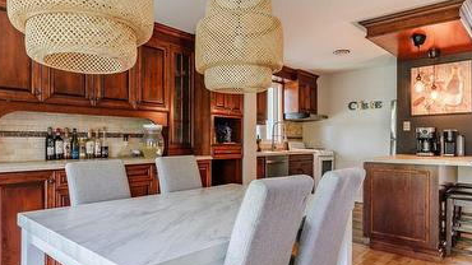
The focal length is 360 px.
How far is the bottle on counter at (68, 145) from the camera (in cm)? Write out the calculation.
Opposite edges: (67, 127), (67, 159)
True size: about 29.2 cm
Apparent size = 159 - 127 = 32 px
Distance from the camera = focal length * true size / apparent size = 360 * 29.2 / 32 = 328.5 cm
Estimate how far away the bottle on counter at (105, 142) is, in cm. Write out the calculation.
Opposite edges: (104, 126), (104, 158)
True size: about 32.2 cm
Apparent size = 158 - 126 = 32 px
Distance from the camera = focal length * true size / apparent size = 360 * 32.2 / 32 = 362.3 cm
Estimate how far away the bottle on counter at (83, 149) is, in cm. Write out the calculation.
Opposite edges: (82, 136), (82, 159)
True size: about 21.7 cm
Apparent size = 159 - 136 = 23 px
Distance from the camera = focal length * true size / apparent size = 360 * 21.7 / 23 = 339.7 cm
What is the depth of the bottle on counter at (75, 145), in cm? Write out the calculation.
Opposite edges: (75, 128), (75, 159)
True size: about 28.9 cm
Apparent size = 159 - 128 = 31 px
Distance from the camera = focal length * true size / apparent size = 360 * 28.9 / 31 = 335.6 cm
